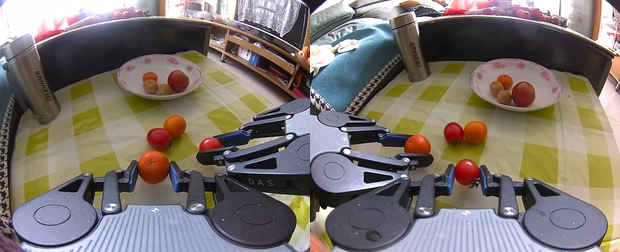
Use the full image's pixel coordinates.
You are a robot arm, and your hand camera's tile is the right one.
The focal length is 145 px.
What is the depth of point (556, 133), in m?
0.200
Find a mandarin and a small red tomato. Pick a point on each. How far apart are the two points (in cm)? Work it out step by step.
Mandarin: at (417, 144), depth ≈ 17.1 cm
Small red tomato: at (466, 171), depth ≈ 13.1 cm
Offset in the image plane ≈ 6.4 cm
Depth offset = 17.1 − 13.1 = 4.0 cm
Straight-line distance = √(offset in the image plane² + depth offset²) = √(6.4² + 4.0²) = 7.5 cm
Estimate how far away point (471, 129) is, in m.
0.196
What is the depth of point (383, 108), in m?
0.290
